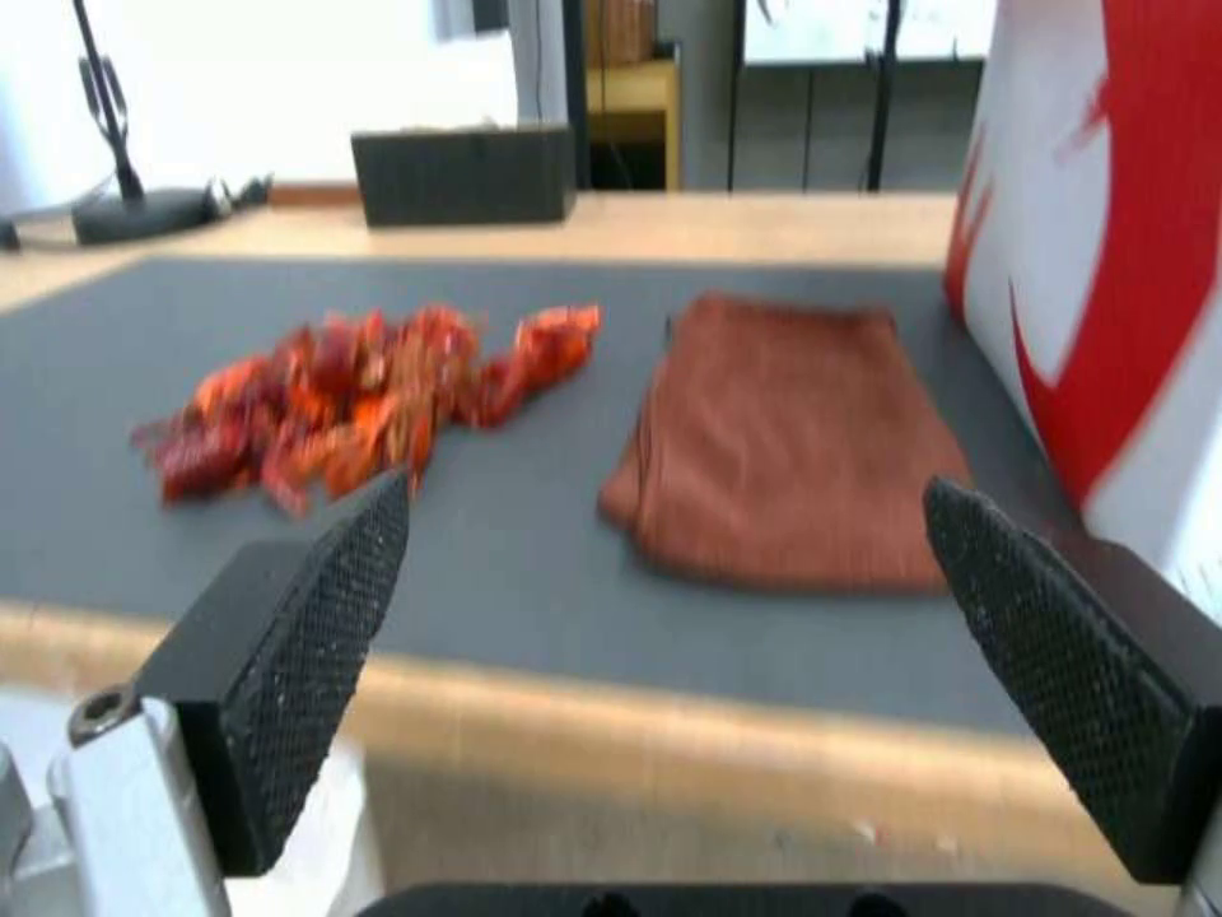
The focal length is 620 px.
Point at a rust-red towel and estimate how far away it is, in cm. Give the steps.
Pixel: (789, 434)
Edge pixels: (634, 430), (969, 465)
Apparent span = √((969 - 634)² + (465 - 430)²) = 337 px
Real span ≈ 14.3 cm
Depth = focal length · real span / apparent span = 620 · 14.3 / 337 = 26.3 cm
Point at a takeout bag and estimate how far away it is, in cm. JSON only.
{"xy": [1122, 256], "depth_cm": 21.1}
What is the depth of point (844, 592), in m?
0.224
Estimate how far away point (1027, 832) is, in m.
0.171
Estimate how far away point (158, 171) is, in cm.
86.5
